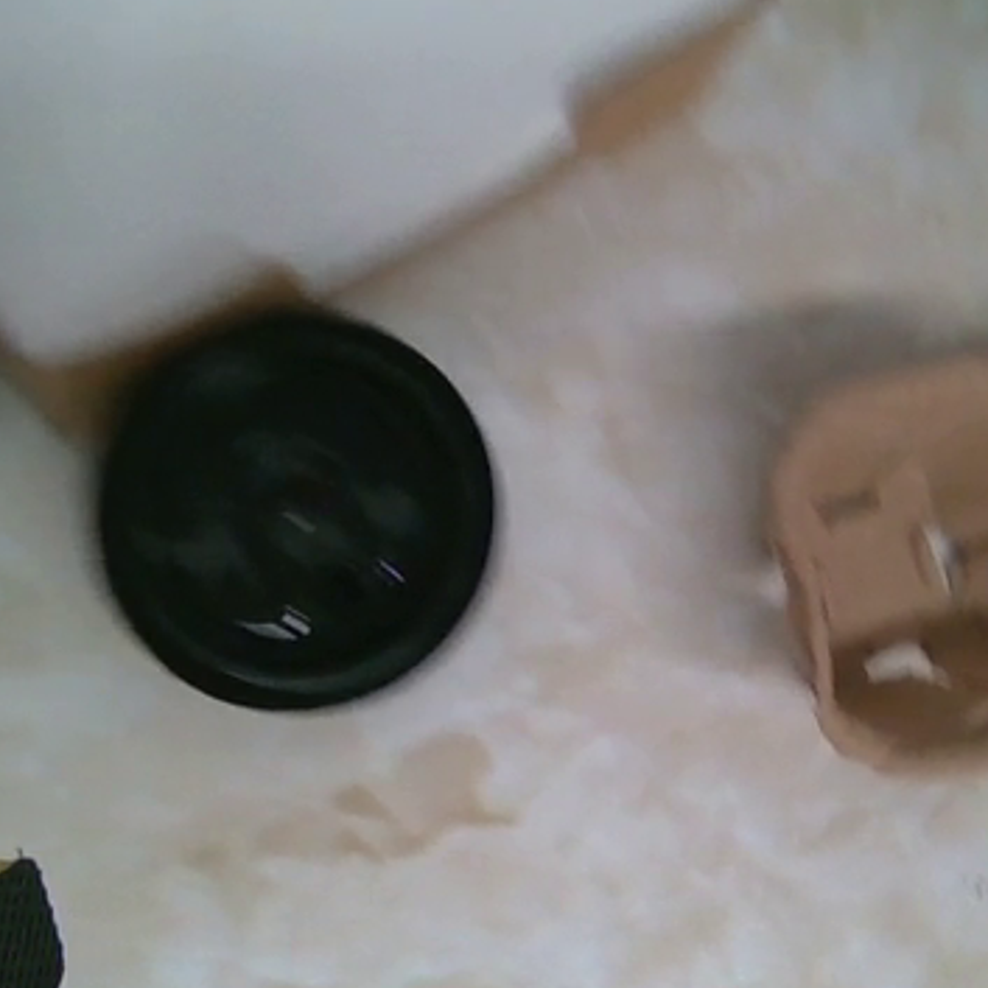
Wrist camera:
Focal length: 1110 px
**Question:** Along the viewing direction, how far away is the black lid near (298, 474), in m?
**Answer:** Approximately 0.259 m.

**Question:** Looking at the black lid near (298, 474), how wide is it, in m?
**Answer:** Approximately 0.087 m.

